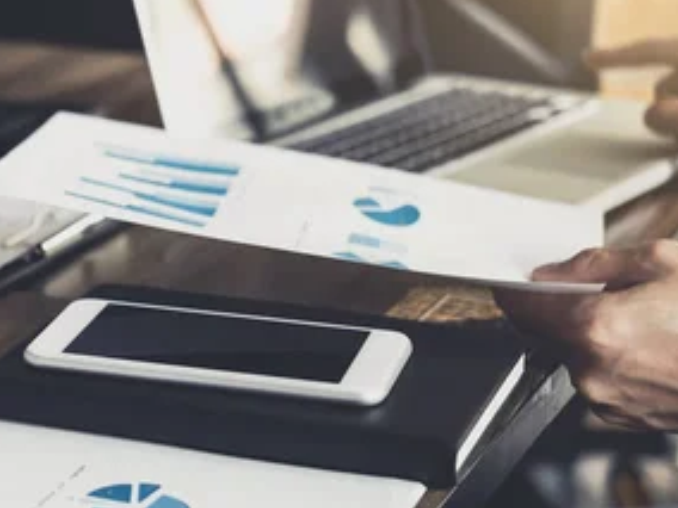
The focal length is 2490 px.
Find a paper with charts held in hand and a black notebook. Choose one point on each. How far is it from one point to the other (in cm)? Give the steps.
Paper with charts held in hand: at (292, 203), depth ≈ 106.5 cm
Black notebook: at (285, 425), depth ≈ 93.3 cm
Difference in the image plane ≈ 8.5 cm
Depth difference = 106.5 - 93.3 = 13.2 cm
Total distance = √(difference in the image plane² + depth difference²) = √(8.5² + 13.2²) = 15.7 cm
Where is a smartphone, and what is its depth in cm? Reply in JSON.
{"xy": [223, 349], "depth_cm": 98.1}
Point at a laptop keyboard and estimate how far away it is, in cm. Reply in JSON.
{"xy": [438, 127], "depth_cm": 136.6}
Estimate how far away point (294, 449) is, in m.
0.934
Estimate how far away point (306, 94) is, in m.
1.361
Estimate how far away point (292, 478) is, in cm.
92.7
